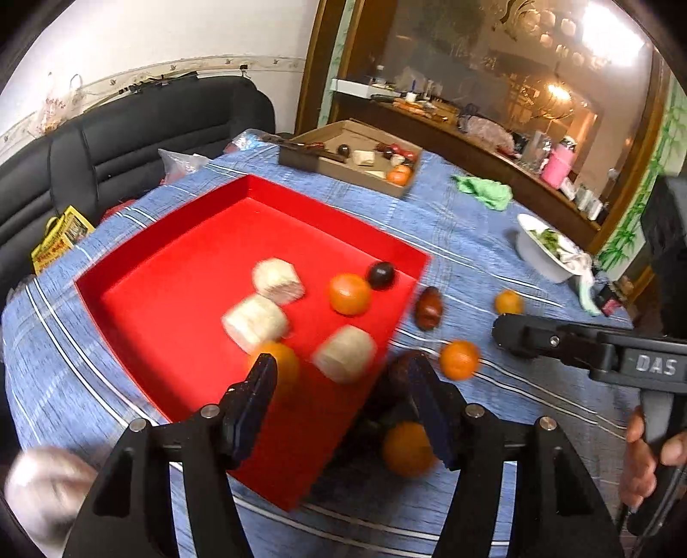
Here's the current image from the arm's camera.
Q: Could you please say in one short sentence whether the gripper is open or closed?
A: The gripper is open.
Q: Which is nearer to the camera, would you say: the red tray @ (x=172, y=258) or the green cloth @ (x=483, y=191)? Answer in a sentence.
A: Between the green cloth @ (x=483, y=191) and the red tray @ (x=172, y=258), the nearer to the camera turns out to be the red tray.
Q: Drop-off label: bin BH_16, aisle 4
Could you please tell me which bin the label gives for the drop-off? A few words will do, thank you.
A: Bin BH_16
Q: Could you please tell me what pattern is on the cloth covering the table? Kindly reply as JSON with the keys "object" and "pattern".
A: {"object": "tablecloth", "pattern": "light lines or stripes on blue"}
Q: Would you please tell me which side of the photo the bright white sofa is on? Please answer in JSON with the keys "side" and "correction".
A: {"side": "left", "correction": "The sofa is black, not white."}
